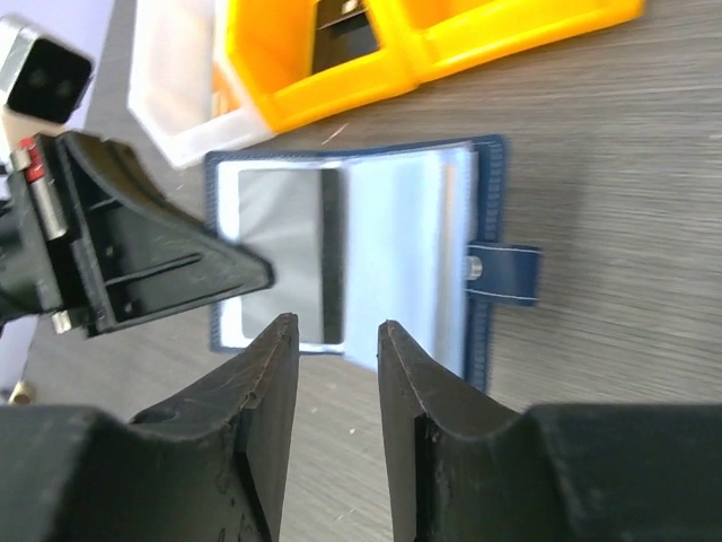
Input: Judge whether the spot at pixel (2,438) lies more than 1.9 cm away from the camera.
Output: yes
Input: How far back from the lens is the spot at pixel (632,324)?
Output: ~24.2 cm
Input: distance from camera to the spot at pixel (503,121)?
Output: ~29.5 cm
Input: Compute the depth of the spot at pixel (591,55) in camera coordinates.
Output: ~27.1 cm
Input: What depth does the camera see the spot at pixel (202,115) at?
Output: ~44.3 cm
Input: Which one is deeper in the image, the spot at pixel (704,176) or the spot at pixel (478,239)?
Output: the spot at pixel (704,176)
